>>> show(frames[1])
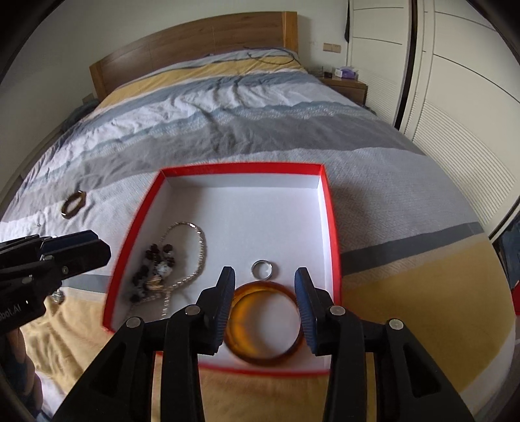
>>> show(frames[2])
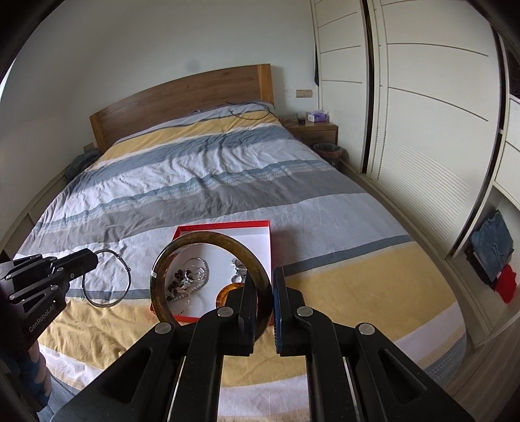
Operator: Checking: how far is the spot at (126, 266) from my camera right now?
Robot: 38.5 cm.
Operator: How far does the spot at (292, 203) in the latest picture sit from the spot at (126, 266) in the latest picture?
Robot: 44.1 cm.
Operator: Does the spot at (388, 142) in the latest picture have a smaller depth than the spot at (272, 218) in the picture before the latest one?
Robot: No.
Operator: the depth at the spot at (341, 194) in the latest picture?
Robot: 50.9 cm.
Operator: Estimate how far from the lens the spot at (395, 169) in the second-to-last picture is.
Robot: 26.1 cm.
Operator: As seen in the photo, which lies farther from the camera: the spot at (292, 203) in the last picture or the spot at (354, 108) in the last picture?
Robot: The spot at (354, 108) in the last picture.
